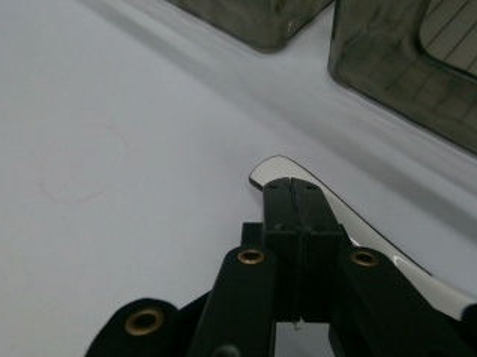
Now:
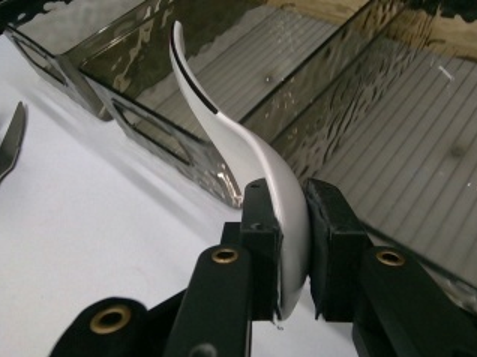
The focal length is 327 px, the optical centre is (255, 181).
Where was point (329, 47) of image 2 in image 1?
out of view
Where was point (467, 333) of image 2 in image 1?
on the gripper
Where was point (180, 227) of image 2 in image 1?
[180, 75]
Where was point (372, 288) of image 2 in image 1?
on the gripper
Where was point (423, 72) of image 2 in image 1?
out of view
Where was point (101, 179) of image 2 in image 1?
[62, 18]
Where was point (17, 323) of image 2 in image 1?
out of view
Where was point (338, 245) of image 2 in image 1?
on the gripper
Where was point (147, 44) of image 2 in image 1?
out of view
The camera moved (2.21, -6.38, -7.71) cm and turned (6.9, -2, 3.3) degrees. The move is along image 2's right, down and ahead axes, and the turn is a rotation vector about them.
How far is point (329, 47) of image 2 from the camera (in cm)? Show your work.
Match in image 1: out of view, so can't triangulate
Depth: about 21.9 cm
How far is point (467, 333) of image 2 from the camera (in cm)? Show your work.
Match in image 1: it moves with the camera, so can't triangulate
Depth: about 5.0 cm
